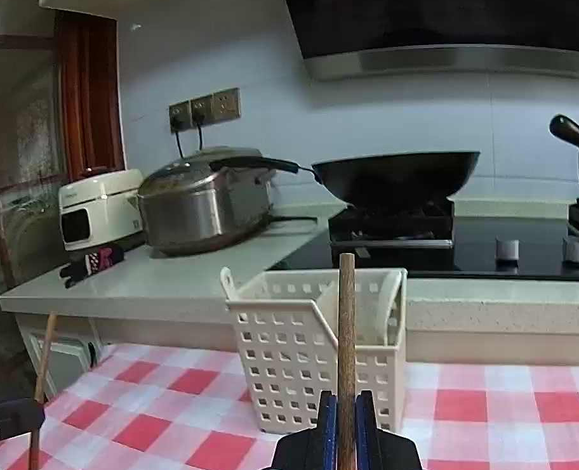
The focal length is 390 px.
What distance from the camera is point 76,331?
71.2 centimetres

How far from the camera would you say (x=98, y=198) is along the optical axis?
951 millimetres

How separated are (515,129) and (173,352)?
2.936ft

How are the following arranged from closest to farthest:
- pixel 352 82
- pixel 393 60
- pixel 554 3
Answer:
pixel 554 3, pixel 393 60, pixel 352 82

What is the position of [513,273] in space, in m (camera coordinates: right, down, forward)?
(0.279, 0.039, 0.433)

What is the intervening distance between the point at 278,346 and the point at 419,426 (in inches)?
6.31

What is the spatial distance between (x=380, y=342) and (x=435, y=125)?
0.735 m

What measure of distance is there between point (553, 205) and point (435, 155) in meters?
0.497

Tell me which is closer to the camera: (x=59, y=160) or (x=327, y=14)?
(x=327, y=14)

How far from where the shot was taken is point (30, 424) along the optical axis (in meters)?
0.171

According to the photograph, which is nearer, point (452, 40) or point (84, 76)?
point (452, 40)

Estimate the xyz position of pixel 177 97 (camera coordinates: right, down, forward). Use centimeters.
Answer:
(-36.2, -44.7, 116.8)

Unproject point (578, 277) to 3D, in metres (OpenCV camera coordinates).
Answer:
(0.359, 0.038, 0.393)

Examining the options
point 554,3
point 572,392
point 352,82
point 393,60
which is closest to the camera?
point 572,392

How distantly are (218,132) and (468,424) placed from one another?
1.033m

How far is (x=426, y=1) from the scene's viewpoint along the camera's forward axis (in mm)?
697

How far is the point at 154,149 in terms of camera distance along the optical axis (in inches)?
48.80

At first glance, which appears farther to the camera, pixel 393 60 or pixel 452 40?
pixel 393 60

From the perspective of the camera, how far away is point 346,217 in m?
0.674

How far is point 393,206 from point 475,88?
474 mm

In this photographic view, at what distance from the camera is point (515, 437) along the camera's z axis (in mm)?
279

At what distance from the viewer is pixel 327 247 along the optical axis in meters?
0.676

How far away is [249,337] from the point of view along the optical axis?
0.337m
